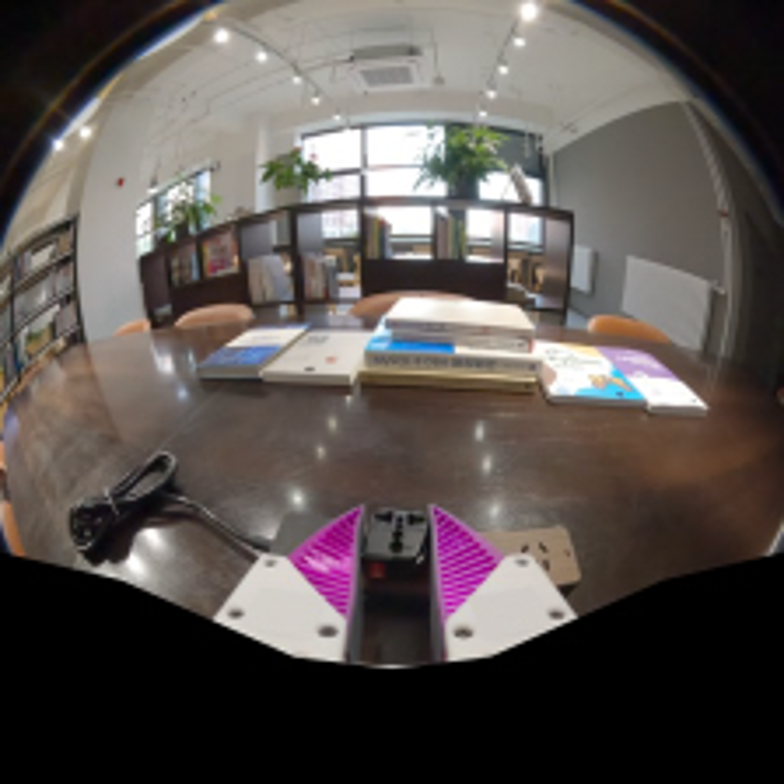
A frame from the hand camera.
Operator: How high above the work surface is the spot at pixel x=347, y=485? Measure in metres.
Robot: 0.000
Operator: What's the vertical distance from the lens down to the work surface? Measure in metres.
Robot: 0.215
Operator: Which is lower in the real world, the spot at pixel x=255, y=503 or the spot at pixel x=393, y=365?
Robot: spot at pixel x=255, y=503
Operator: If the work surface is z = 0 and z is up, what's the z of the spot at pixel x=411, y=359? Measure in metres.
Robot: 0.038
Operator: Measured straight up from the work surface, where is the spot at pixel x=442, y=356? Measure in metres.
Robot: 0.045
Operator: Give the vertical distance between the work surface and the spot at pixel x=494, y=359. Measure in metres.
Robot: 0.043
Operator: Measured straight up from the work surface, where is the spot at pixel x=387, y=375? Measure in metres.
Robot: 0.016
